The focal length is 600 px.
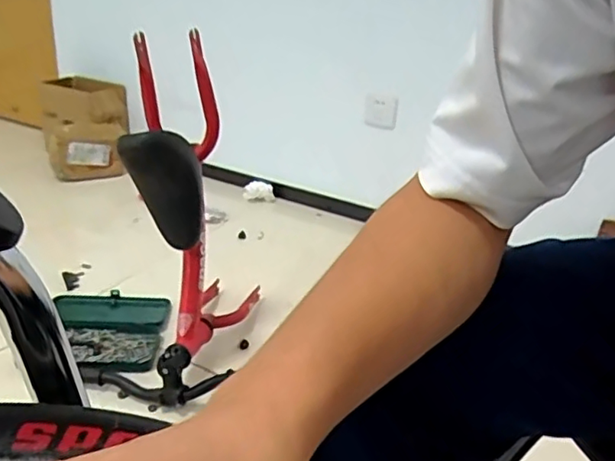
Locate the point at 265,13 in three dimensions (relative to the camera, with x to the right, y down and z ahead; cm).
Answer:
(-9.1, -47.1, 129.9)

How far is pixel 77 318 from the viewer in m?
1.223

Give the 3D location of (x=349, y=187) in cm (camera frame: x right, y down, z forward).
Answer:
(12.5, -12.8, 178.4)

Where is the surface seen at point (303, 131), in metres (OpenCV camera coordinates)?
(-0.010, -0.263, 1.592)

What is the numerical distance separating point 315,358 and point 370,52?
139.3cm

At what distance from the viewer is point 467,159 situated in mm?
335

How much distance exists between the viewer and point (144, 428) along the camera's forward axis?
1.056ft

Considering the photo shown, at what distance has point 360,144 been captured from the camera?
169.7 centimetres

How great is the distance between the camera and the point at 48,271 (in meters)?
1.338

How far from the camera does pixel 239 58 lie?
133.1 centimetres

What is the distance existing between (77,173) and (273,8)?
946mm

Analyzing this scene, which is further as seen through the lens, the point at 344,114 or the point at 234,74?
the point at 344,114

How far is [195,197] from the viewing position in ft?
3.318

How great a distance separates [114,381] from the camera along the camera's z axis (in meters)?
1.065

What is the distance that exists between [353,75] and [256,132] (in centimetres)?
29.2

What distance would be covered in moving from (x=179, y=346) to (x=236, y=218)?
0.705 metres

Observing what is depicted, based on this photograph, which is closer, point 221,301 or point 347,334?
point 347,334

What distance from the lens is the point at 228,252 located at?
59.99 inches

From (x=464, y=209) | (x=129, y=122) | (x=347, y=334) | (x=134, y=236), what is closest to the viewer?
(x=347, y=334)

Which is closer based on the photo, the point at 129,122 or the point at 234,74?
the point at 234,74

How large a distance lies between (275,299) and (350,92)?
0.581 metres

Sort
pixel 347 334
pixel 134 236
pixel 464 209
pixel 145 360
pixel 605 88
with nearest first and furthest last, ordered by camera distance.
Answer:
pixel 347 334, pixel 605 88, pixel 464 209, pixel 145 360, pixel 134 236

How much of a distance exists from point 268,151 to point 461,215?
49.94 inches
